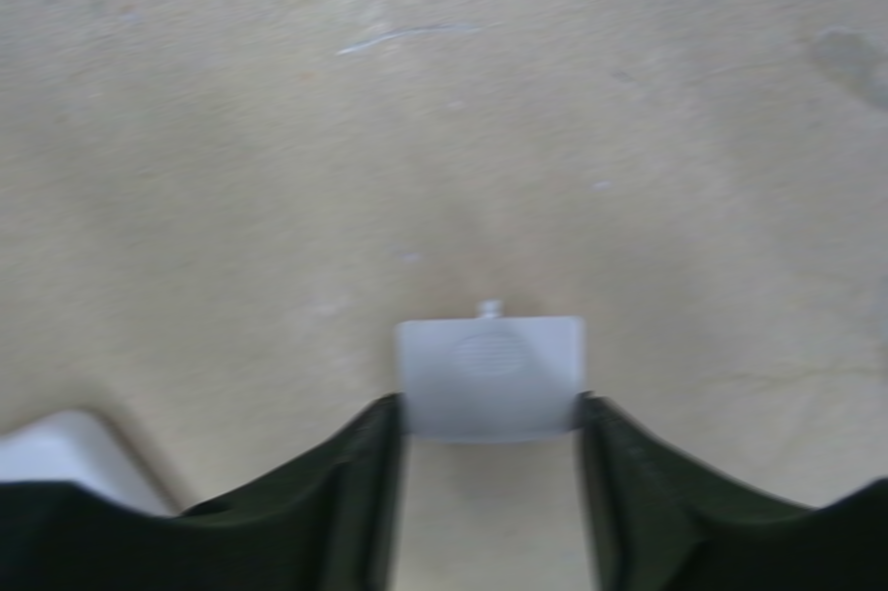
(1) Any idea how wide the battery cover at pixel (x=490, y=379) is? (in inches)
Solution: 1.9 inches.
